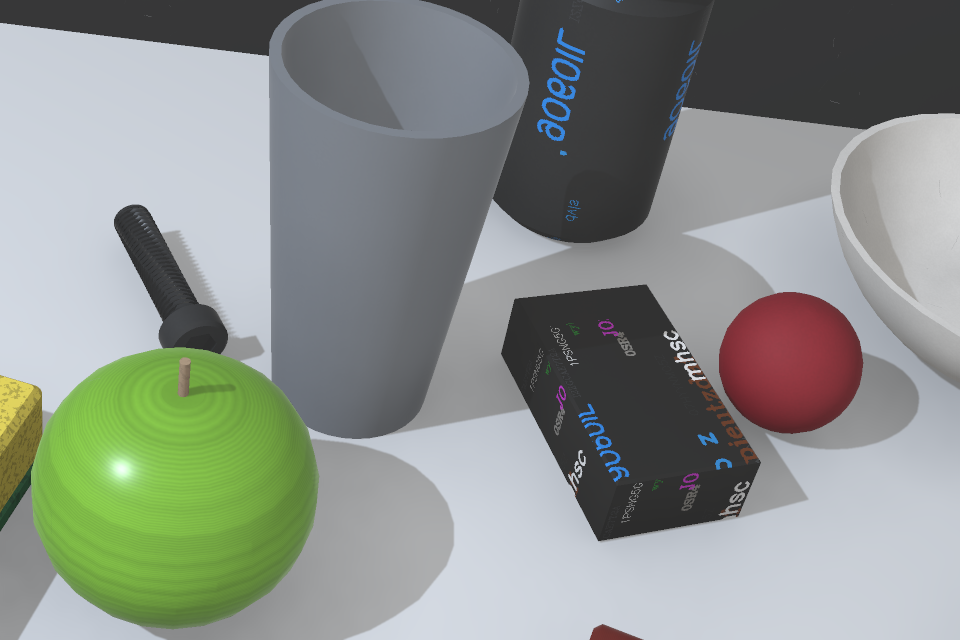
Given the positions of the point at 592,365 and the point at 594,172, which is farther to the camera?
the point at 594,172

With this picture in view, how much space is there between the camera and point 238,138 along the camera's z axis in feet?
1.758

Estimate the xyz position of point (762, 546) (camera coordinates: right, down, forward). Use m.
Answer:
(0.080, 0.064, 0.432)

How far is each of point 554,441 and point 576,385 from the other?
2.0cm

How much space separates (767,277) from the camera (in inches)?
20.80

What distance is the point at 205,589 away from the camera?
1.134 ft

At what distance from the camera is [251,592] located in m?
0.355

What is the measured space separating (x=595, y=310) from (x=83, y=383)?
16.3 centimetres

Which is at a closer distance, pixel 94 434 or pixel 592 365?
pixel 94 434

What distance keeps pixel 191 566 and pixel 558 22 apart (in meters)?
0.214

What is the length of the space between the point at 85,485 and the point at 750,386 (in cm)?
20.0

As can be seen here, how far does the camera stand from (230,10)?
2.381 ft

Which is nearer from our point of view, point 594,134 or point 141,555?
point 141,555

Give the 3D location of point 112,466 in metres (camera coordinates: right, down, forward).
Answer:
(-0.082, 0.033, 0.338)

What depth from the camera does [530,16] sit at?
1.575 ft

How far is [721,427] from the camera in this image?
430 mm

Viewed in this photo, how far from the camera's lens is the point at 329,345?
41.0 centimetres
